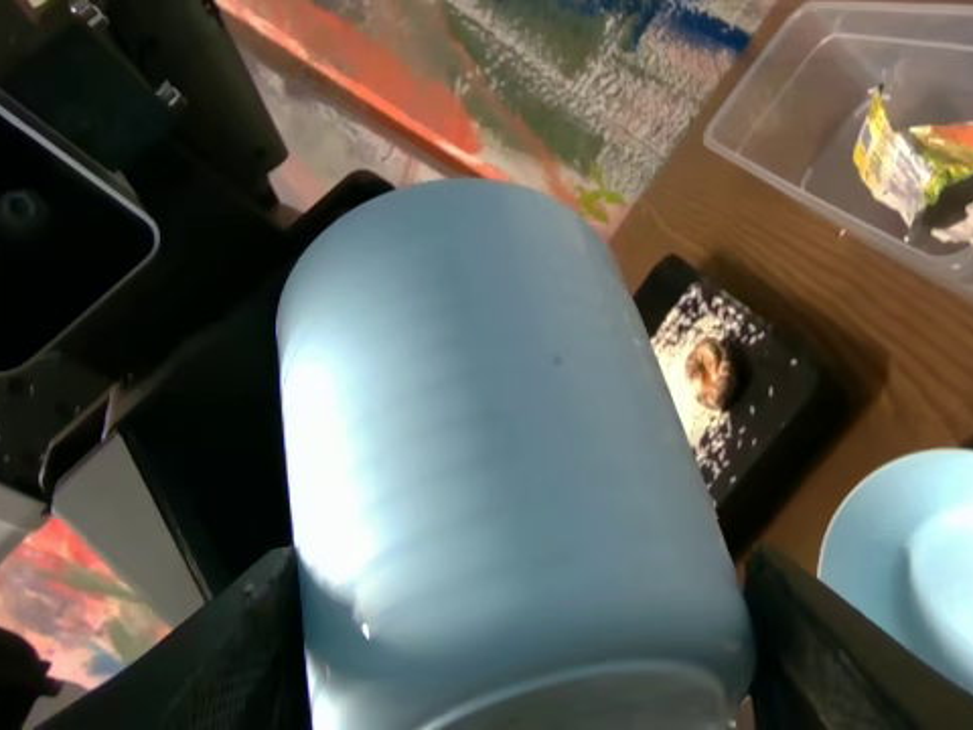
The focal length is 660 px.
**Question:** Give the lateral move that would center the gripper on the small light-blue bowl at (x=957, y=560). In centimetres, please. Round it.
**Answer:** 21 cm to the right

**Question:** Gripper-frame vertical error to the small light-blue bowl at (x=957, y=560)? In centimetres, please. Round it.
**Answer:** 16 cm down

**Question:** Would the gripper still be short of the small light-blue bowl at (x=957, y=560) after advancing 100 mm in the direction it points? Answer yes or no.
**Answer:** yes

